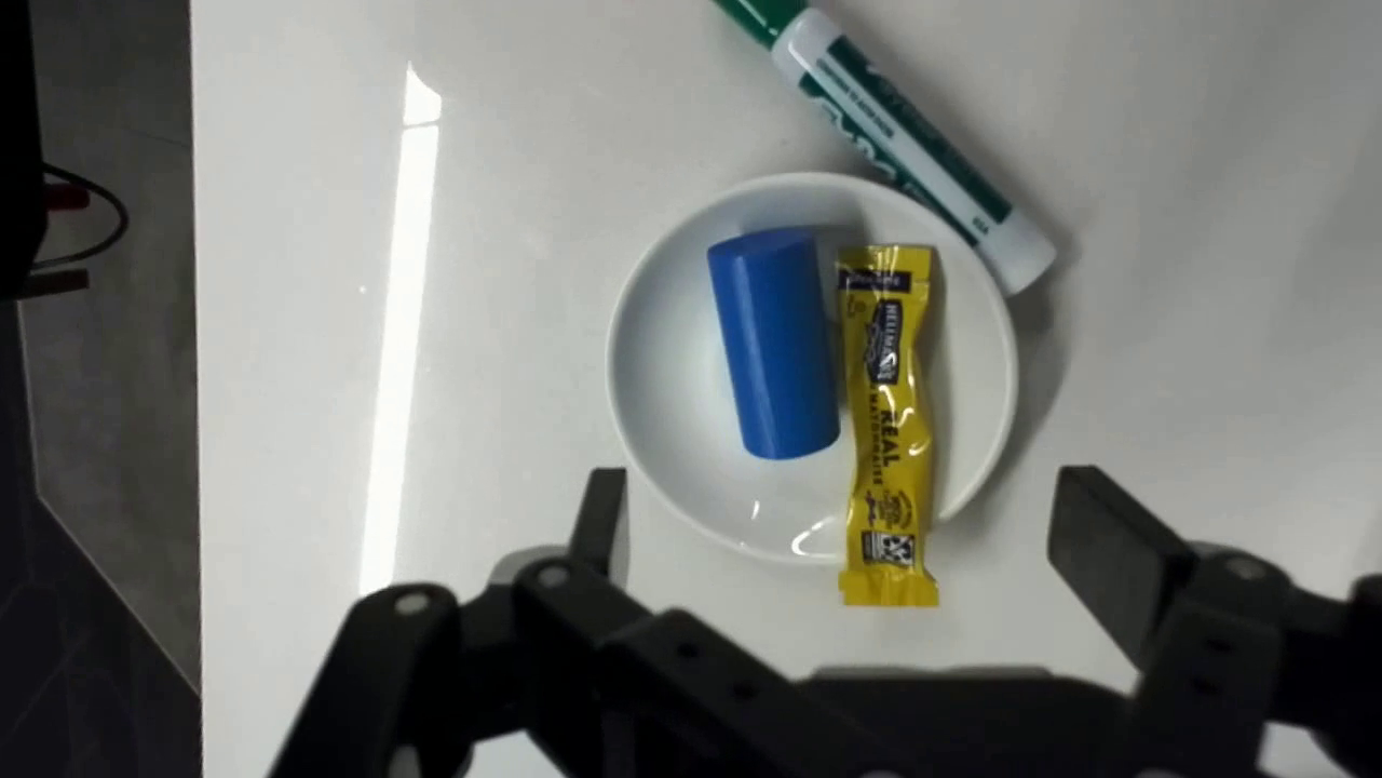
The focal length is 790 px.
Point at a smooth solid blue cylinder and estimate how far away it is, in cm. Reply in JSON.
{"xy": [764, 273], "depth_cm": 21.0}
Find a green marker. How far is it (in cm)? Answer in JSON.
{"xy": [817, 57], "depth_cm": 20.2}
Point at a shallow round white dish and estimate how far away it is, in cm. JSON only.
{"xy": [760, 504], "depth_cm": 26.5}
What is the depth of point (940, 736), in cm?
8.5
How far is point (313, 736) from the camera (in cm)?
8.3
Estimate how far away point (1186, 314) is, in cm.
22.2
